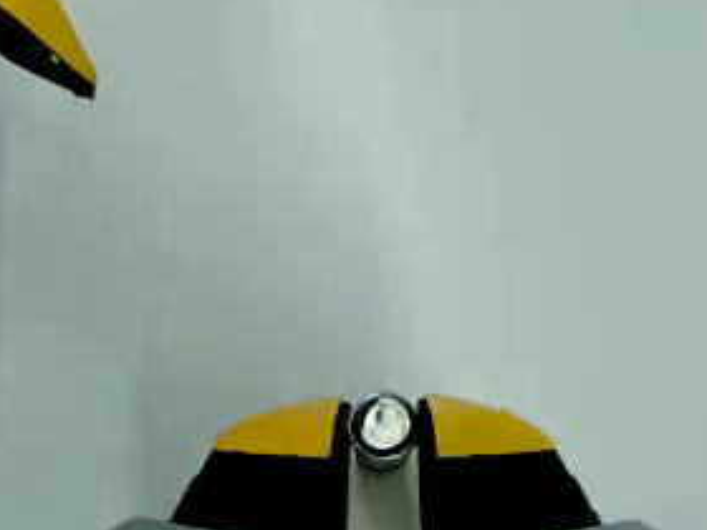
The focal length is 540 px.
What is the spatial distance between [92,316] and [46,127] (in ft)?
0.366

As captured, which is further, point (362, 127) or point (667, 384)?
point (362, 127)

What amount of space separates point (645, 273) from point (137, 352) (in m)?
0.188

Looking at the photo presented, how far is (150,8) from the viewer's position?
0.885 feet

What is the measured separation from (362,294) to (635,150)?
0.136 meters

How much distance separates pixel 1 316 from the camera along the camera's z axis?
184 millimetres

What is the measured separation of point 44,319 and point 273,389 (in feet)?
0.315

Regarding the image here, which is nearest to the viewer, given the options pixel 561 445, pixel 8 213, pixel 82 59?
pixel 82 59

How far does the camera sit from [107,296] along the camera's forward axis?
188 millimetres

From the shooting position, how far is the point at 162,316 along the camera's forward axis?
18.5 cm

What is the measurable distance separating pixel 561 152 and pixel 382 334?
0.359 feet

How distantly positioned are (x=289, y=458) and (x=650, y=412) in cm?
13.1

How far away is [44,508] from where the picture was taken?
5.95 inches

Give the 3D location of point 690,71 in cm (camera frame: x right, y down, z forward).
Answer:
(18.1, -9.5, 23.0)

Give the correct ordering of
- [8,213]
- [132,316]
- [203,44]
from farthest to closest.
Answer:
[203,44], [8,213], [132,316]

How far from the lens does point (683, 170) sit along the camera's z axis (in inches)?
7.98

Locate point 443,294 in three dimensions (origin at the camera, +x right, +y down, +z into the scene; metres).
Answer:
(0.031, 0.011, 0.185)

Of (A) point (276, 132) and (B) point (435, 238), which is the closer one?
(B) point (435, 238)

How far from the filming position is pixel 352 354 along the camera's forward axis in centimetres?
17.7

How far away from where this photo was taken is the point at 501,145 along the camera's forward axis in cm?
21.3

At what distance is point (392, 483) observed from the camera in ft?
0.515

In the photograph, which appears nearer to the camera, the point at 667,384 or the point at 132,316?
the point at 667,384

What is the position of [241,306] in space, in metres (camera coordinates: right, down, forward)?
(-0.039, 0.016, 0.186)
